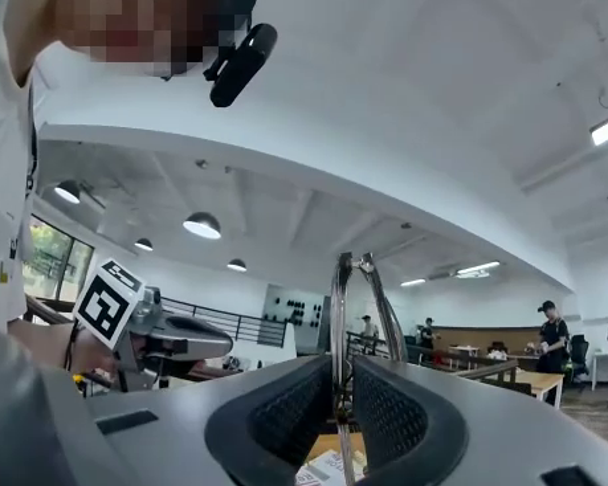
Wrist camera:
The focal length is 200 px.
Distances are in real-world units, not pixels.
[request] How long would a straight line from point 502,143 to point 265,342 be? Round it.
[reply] About 765 centimetres
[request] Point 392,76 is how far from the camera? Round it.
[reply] About 168 centimetres
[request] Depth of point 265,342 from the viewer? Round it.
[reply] About 634 centimetres
